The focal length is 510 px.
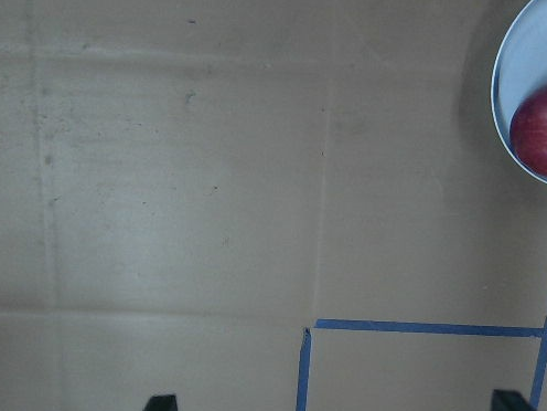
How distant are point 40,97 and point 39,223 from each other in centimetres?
11.3

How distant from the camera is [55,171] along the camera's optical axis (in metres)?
0.464

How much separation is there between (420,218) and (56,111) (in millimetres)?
337

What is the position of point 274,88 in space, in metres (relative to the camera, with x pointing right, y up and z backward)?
(0.001, 0.100, -0.445)

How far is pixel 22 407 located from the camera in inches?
20.40

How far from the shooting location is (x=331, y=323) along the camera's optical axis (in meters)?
0.492

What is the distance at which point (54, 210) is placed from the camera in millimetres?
472

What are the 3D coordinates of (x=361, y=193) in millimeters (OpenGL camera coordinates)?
(80, 10, -464)

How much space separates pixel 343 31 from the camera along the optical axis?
434 millimetres

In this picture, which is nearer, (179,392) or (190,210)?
(190,210)

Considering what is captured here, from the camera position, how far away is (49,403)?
0.517 metres

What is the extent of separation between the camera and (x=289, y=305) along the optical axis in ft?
1.603

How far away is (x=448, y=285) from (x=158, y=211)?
0.922ft

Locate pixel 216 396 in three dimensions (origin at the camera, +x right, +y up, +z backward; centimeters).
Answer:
(-5.7, -19.2, -51.3)

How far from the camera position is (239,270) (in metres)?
0.482

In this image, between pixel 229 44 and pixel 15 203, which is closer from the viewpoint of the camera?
pixel 229 44

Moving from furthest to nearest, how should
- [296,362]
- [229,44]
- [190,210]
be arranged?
[296,362]
[190,210]
[229,44]

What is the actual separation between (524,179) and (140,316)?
0.380 metres

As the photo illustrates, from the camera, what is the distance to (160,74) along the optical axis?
17.50 inches

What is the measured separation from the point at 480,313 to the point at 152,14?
403 mm

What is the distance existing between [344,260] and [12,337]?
12.96 inches

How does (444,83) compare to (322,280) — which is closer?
(444,83)

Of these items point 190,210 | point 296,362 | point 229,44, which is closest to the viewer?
point 229,44
